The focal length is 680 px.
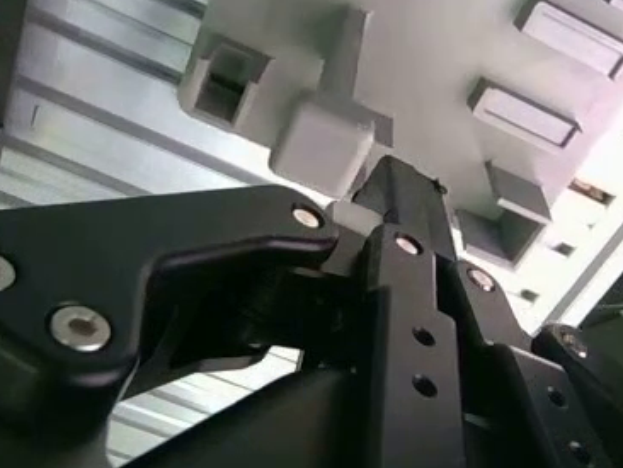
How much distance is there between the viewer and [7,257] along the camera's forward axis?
79 millimetres

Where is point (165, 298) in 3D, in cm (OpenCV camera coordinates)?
(-2.0, 0.9, 9.7)

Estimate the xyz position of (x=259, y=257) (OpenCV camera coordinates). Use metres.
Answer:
(-0.008, 0.004, 0.107)

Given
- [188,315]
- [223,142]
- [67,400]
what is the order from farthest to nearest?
[223,142] > [188,315] > [67,400]

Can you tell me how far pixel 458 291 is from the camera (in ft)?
0.403

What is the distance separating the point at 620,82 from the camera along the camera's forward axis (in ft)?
1.106

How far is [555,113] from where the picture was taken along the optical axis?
34.6cm

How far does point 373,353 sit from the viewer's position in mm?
89

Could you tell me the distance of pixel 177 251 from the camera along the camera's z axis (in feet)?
0.309

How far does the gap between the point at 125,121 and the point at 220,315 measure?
0.299 metres

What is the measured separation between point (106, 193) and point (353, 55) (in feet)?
0.665

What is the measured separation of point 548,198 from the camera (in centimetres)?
37.9

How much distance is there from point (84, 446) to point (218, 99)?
0.913ft

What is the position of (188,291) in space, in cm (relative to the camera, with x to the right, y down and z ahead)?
(-1.8, 0.8, 10.0)

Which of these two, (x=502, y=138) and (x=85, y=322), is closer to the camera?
(x=85, y=322)

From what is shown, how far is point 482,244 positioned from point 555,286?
0.285 ft

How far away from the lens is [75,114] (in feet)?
1.267

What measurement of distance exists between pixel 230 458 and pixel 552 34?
30.3 cm

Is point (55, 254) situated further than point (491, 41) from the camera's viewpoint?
No

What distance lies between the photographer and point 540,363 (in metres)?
0.103

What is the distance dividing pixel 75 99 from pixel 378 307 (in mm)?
326

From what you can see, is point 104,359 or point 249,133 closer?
point 104,359

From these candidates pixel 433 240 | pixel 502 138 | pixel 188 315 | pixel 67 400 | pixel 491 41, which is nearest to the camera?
pixel 67 400
